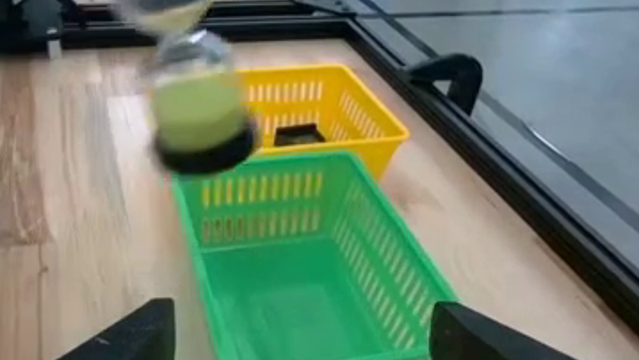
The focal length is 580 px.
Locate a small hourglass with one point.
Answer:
[187, 72]

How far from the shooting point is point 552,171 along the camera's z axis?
227.6 centimetres

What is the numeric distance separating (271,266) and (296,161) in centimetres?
6.5

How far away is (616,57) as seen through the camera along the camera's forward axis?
10.862 ft

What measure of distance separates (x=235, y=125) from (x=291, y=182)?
0.128 meters

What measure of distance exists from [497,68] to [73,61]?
2739 mm

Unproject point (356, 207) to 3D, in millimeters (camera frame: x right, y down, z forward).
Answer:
(21, 17, 353)

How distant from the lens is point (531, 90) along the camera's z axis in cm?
284.5

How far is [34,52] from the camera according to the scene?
1.776 feet

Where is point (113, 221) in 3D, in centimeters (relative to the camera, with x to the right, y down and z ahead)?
(-13.3, 2.7, 36.0)

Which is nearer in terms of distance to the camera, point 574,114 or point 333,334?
point 333,334

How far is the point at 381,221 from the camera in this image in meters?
0.327

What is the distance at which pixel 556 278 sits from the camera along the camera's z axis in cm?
37.9

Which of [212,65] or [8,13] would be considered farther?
[8,13]

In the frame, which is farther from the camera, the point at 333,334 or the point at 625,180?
the point at 625,180

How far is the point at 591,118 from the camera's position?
268.3 cm

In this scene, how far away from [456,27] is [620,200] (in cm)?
154.8

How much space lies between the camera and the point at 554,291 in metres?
0.369
